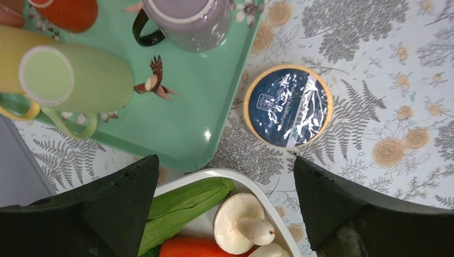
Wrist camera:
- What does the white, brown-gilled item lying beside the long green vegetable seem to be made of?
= Possibly plastic, like toy food
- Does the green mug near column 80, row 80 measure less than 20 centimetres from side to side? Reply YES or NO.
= YES.
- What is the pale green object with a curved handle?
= A mug
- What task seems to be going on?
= A gripper appears to be handling or sorting items on a table, though the exact task is unclear.
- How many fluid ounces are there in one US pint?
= 16 fluid ounces
